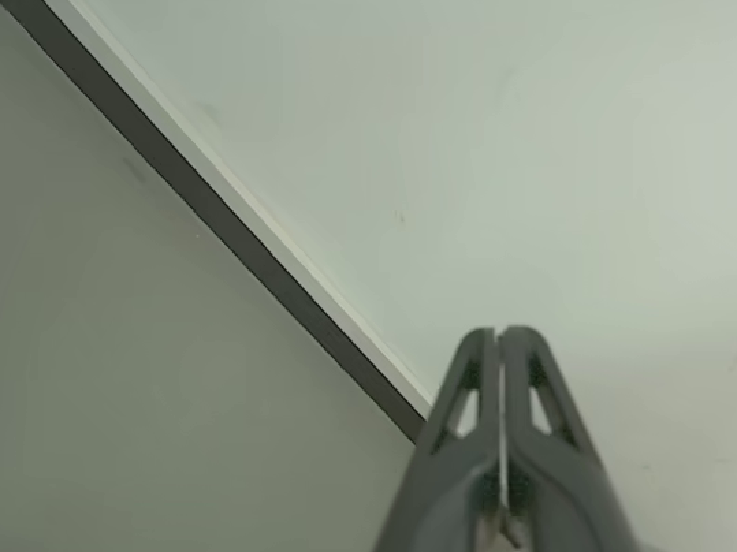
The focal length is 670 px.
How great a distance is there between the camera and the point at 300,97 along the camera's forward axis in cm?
67.8

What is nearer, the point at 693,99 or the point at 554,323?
the point at 693,99

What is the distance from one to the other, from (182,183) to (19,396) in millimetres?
290

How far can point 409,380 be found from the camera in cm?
85.6

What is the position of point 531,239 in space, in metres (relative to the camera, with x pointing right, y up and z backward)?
(0.175, 0.039, -0.701)

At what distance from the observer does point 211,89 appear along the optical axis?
69.6cm

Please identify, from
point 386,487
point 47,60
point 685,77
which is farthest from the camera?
point 386,487

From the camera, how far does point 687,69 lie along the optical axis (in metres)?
0.562

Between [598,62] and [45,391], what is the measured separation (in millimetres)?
545

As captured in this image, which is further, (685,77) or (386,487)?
(386,487)

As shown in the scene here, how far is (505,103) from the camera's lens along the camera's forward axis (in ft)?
2.051

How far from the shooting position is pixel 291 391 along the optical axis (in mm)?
796

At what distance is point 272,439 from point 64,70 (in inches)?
16.93

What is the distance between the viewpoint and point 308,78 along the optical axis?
2.177ft

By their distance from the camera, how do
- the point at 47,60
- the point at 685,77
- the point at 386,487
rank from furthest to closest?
the point at 386,487, the point at 47,60, the point at 685,77

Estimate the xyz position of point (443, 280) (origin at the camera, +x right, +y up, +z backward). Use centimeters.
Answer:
(8.7, -0.6, -76.0)

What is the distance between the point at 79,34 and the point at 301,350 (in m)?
0.401

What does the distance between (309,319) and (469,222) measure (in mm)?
245

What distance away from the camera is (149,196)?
0.751m

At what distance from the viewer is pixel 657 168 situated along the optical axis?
621 millimetres

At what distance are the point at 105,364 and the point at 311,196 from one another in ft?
0.851

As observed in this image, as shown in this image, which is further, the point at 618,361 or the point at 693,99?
the point at 618,361

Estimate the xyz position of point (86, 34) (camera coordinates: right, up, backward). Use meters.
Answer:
(-0.263, 0.229, -0.685)
